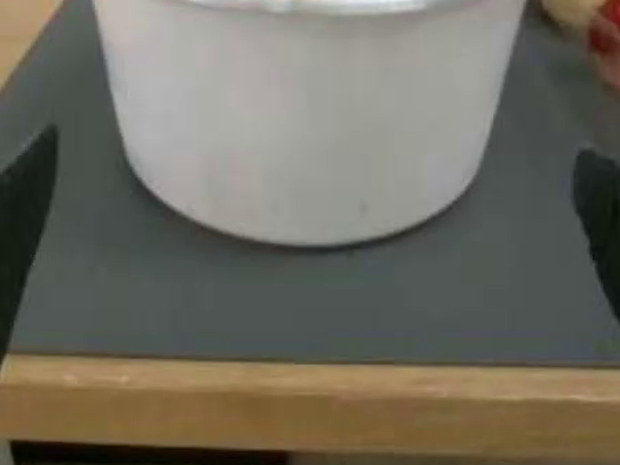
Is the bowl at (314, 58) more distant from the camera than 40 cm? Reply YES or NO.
NO
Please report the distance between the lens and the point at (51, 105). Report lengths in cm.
37.1 cm, roughly.
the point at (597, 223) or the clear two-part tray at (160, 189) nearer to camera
This photo doesn't show any clear two-part tray.
